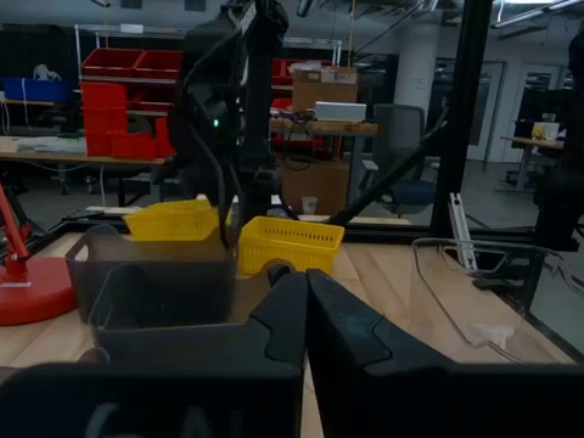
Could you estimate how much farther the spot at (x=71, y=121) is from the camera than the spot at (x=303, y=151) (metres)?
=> 0.78
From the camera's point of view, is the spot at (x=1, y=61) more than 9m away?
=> no
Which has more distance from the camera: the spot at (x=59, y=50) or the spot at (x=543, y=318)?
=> spot at (x=59, y=50)
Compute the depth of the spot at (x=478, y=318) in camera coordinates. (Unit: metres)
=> 0.53
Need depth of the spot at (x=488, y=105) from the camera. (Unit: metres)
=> 4.69
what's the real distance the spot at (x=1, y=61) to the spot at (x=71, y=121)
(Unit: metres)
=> 1.39
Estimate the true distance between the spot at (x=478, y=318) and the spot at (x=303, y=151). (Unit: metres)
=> 2.12
